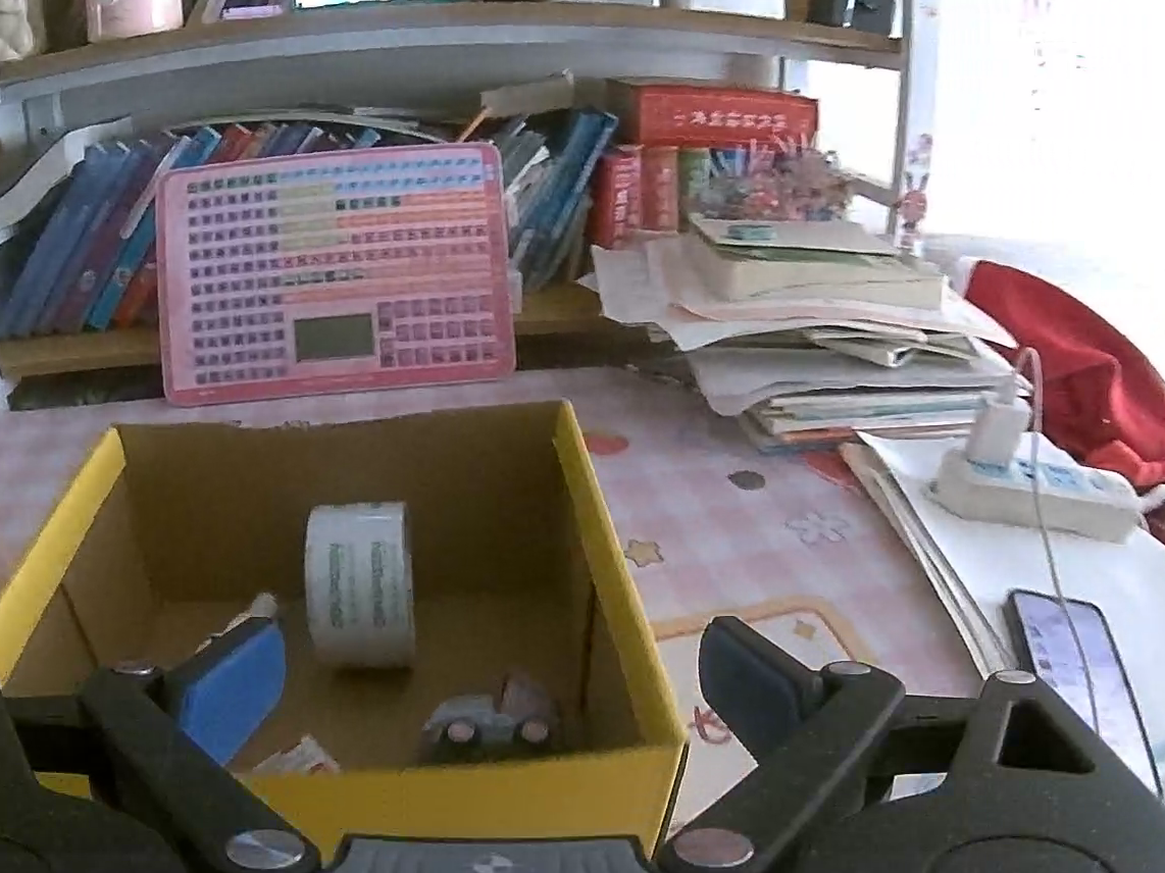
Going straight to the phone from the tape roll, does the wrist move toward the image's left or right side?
right
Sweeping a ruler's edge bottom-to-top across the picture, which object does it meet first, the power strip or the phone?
the phone
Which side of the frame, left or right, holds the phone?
right
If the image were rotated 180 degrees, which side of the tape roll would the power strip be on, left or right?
left
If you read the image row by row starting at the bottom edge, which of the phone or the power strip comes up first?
the phone
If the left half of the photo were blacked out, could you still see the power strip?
yes
